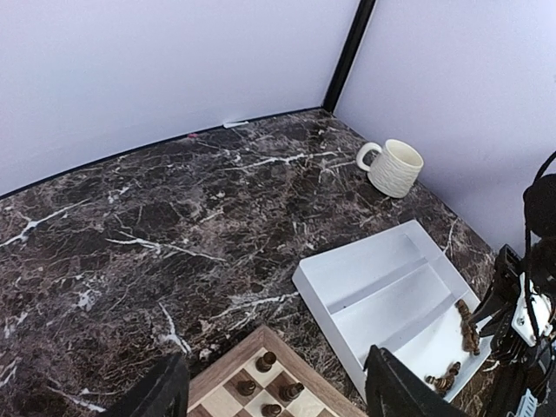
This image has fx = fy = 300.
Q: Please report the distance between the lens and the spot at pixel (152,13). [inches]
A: about 15 in
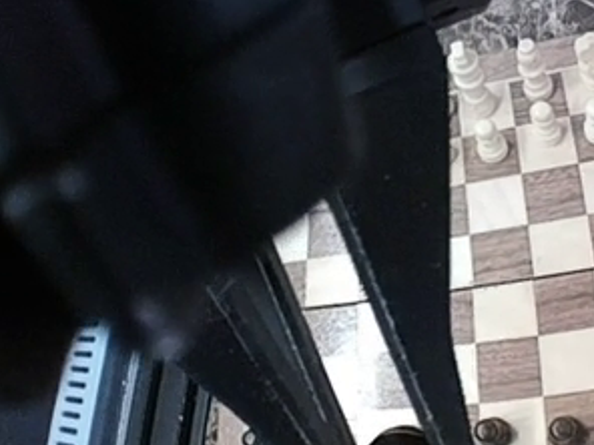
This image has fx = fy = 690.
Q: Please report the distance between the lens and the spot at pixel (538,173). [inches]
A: about 13 in
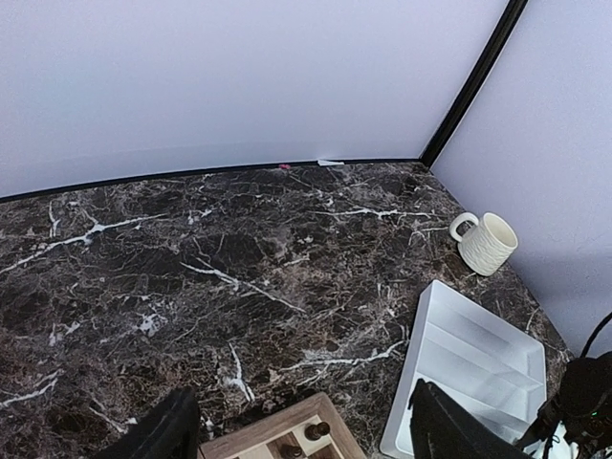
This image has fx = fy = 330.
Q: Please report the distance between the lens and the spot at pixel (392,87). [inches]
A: about 24 in
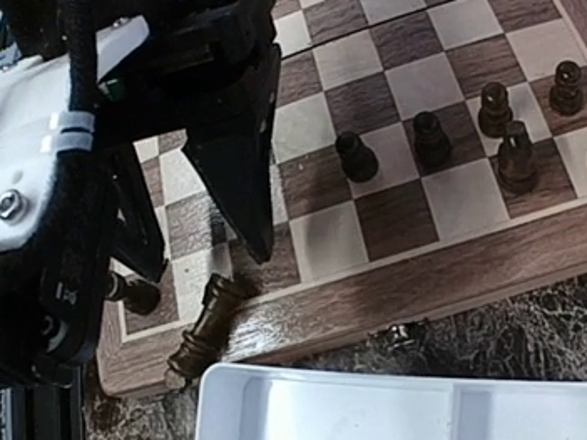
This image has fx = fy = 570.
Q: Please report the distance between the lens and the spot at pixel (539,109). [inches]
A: about 9 in
